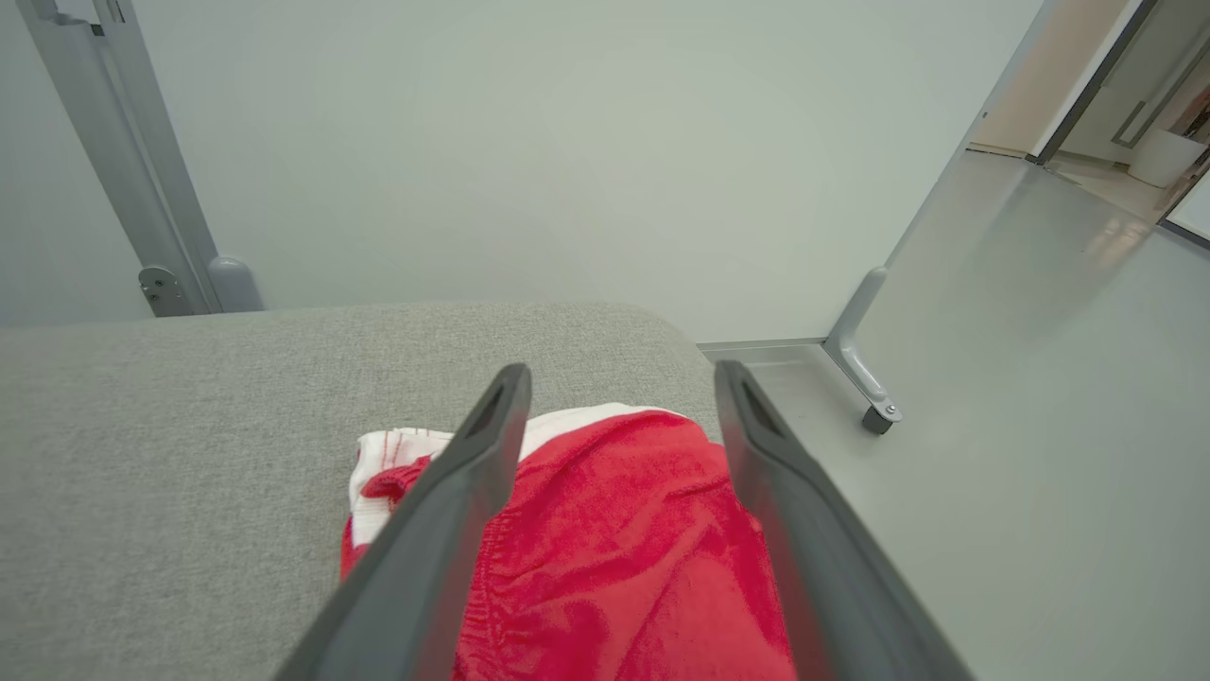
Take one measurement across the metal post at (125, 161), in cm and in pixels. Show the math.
Actual size ~ 8.4 cm
Opposite edges: (97, 174), (177, 138)
Size in pixels = sqrt((177 - 97)**2 + (174 - 138)**2) = 88 px
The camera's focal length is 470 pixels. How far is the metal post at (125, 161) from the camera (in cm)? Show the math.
Depth = focal length * actual size / size in pixels = 470 * 8.4 / 88 = 44.9 cm
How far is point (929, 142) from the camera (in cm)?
69.2
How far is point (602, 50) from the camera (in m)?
0.490
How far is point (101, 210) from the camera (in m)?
0.436
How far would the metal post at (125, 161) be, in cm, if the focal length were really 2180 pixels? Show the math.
Depth = focal length * actual size / size in pixels = 2180 * 8.4 / 88 = 208.1 cm
